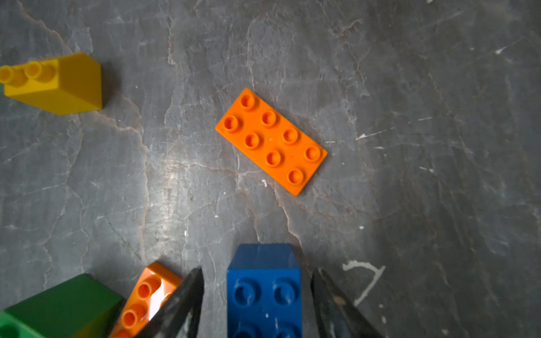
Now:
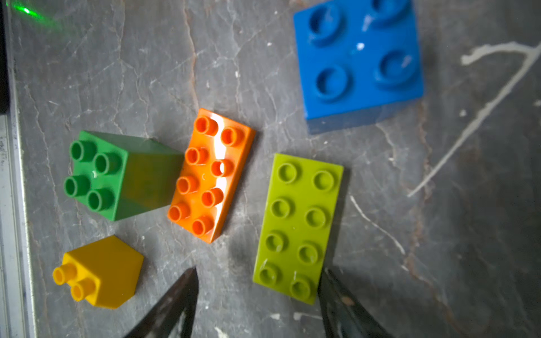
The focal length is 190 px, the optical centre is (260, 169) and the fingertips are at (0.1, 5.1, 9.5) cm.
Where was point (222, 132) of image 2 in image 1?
[162, 300]
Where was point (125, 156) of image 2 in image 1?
out of view
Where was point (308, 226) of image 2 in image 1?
out of view
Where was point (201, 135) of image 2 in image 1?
[141, 300]
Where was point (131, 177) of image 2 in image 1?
out of view
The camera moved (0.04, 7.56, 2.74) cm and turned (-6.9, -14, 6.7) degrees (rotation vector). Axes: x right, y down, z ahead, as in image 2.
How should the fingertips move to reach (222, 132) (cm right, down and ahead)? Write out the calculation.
In image 1: (162, 300)
Lens distortion: small, but non-square pixels can throw off triangulation
Estimated depth ≈ 9.5 cm
Right of the camera ≈ -1.9 cm
Down from the camera ≈ -1.7 cm
Offset = (right, down, depth) − fingertips = (-1.9, -1.7, 9.5) − (0.1, 5.1, 9.5) = (-2.0, -6.8, 0.0) cm
Between the fingers? no
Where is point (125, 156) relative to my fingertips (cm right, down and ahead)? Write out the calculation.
In image 1: out of view, so can't triangulate
Estimated depth ≈ 8.4 cm
Right of the camera = (x − centre x) × depth ÷ focal length = (125 − 260) × 8.4 ÷ 190 = -6.0 cm
Down from the camera = (y − centre y) × depth ÷ focal length = (156 − 169) × 8.4 ÷ 190 = -0.6 cm
Offset = (right, down, depth) − fingertips = (-6.0, -0.6, 8.4) − (0.1, 5.1, 9.5) = (-6.1, -5.7, -1.1) cm
Between the fingers? no
